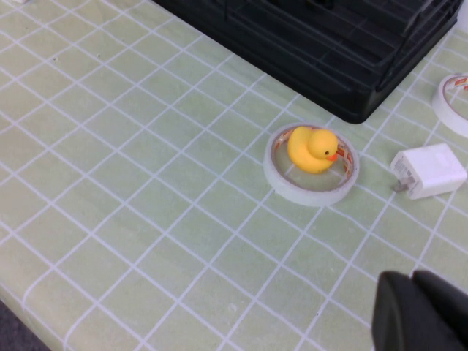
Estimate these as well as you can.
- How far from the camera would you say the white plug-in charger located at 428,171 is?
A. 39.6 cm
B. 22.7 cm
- A.
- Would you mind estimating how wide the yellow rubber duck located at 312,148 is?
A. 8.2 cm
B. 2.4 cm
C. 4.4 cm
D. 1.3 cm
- C.
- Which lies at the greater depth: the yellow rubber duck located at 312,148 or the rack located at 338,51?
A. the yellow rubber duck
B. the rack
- B.
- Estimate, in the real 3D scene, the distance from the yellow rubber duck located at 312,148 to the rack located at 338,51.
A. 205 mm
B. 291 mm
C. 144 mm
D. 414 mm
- C.
